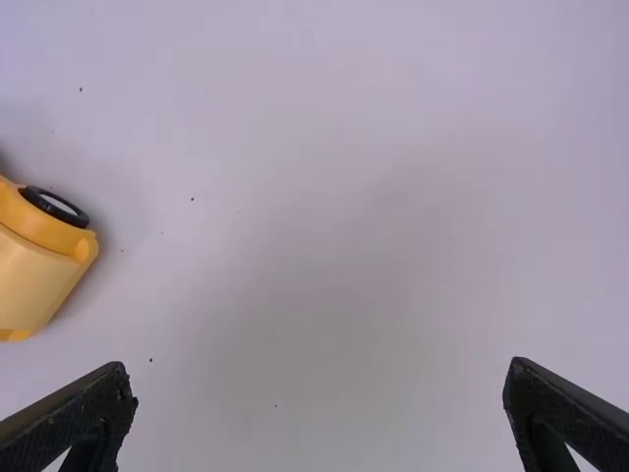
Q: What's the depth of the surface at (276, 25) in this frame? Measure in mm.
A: 183
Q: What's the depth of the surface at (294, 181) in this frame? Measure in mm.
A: 185
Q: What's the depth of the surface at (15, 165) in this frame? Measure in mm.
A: 171
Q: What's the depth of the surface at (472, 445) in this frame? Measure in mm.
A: 196
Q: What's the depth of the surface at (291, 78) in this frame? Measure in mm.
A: 184
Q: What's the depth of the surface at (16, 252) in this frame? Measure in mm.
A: 136
